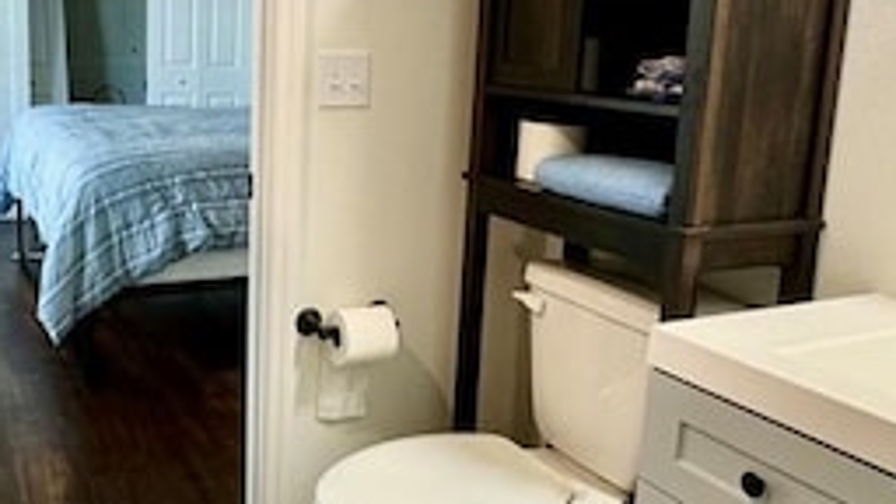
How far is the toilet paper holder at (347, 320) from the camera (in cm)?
184.5
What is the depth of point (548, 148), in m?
1.711
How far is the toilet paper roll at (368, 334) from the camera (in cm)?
181.3
